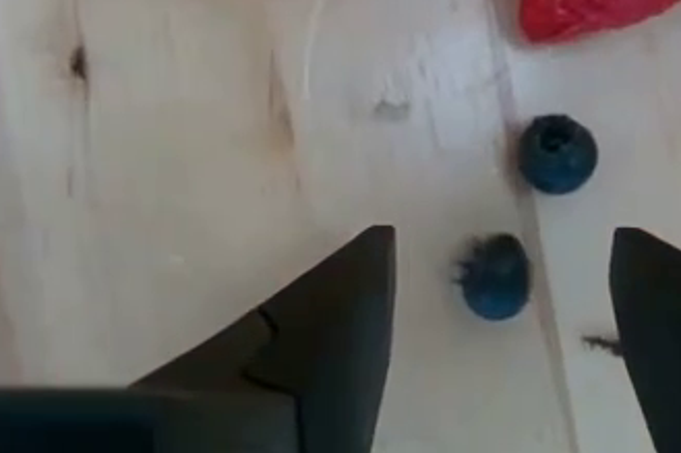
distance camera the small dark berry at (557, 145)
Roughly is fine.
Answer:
13 cm
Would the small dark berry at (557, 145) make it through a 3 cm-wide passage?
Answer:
yes
